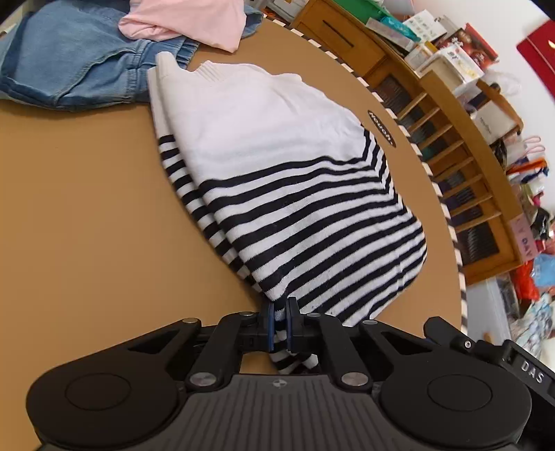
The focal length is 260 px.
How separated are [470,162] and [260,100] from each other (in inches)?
26.10

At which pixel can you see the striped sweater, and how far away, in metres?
[277, 180], 0.188 metres

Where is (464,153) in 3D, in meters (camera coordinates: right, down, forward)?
(0.521, -0.246, 0.572)

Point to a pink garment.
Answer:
(183, 21)

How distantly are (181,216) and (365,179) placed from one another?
0.176 m

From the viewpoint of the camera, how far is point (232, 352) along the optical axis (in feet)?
0.250

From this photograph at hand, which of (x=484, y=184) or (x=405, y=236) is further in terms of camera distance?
(x=484, y=184)

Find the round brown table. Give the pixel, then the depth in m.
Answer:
(76, 194), 0.125 m

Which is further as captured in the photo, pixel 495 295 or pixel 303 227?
pixel 495 295

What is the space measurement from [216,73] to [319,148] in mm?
125

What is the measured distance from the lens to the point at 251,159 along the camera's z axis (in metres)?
0.184

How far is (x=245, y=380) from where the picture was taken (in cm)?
5.9

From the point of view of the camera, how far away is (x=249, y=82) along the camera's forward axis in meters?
0.221

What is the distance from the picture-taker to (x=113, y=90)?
0.148 meters

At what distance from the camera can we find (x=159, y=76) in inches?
6.32

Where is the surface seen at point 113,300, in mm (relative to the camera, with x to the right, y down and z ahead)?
(-91, 33, 116)

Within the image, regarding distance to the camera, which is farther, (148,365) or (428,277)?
(428,277)

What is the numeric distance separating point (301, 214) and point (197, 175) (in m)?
0.077

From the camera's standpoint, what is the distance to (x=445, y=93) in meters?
0.508

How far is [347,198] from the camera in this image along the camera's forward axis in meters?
0.215
